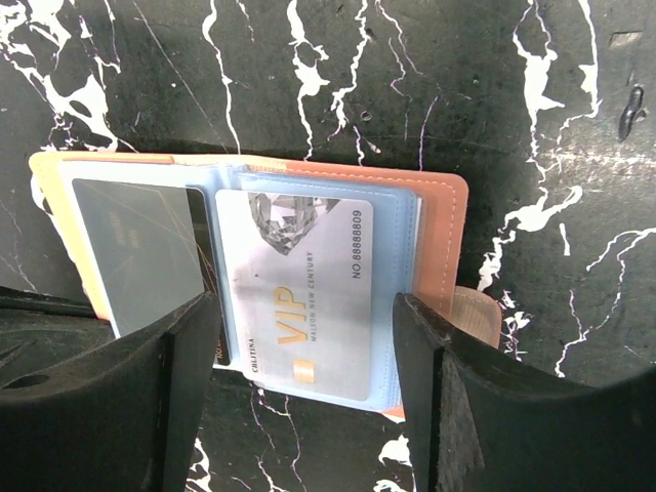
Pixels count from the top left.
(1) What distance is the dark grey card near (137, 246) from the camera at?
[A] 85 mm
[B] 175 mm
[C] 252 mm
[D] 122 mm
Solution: B
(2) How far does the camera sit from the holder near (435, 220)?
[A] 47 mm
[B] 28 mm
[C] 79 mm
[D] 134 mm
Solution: D
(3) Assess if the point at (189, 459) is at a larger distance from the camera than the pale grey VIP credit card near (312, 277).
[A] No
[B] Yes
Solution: A
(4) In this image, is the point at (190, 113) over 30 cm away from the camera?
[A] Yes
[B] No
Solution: B
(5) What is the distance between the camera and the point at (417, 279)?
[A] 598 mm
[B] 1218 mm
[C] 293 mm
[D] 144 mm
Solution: D
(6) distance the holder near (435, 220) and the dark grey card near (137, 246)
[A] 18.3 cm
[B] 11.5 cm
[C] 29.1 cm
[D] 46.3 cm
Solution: B
